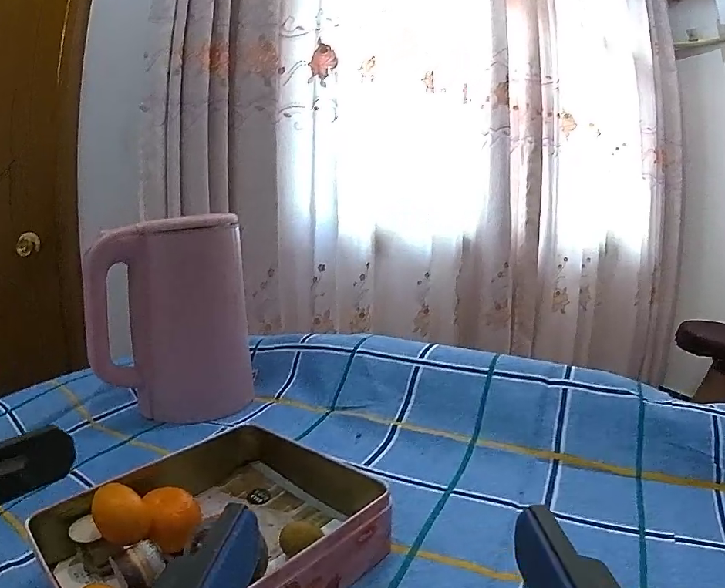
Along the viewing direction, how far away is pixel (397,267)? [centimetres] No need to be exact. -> About 136 cm.
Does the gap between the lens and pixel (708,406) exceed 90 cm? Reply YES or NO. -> NO.
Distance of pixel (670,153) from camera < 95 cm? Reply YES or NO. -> NO.
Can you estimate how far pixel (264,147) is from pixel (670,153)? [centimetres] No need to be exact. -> About 199 cm.
